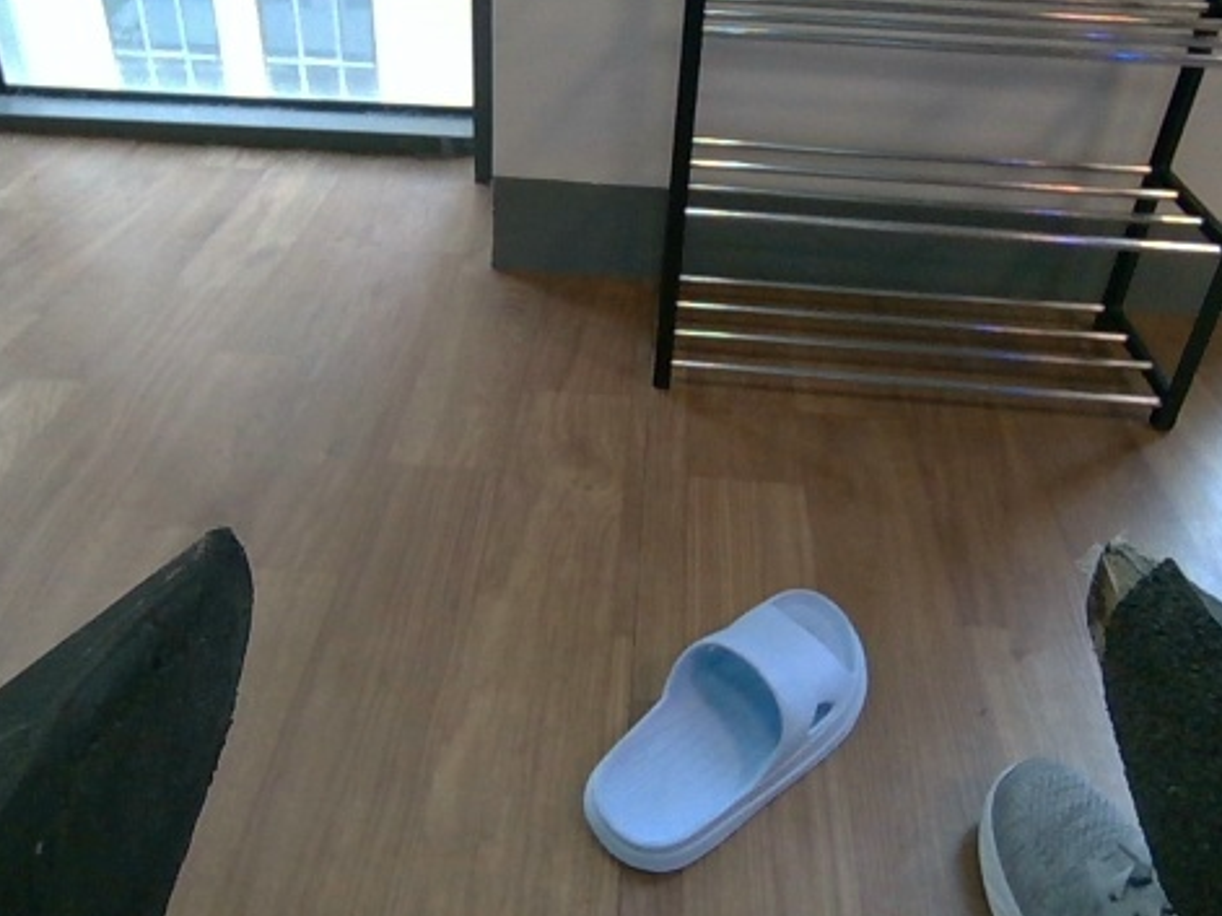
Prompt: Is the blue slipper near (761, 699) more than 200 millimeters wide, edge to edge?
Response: No

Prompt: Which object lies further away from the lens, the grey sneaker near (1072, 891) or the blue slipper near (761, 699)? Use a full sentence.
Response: When the grey sneaker near (1072, 891) and the blue slipper near (761, 699) are compared by camera distance, the farther is the blue slipper.

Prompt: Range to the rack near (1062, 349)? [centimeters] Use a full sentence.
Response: The estimated depth of the rack near (1062, 349) from the camera is 104.2 centimeters.

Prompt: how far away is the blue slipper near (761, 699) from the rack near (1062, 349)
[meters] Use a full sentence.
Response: The rack near (1062, 349) and the blue slipper near (761, 699) are 0.578 meters apart.

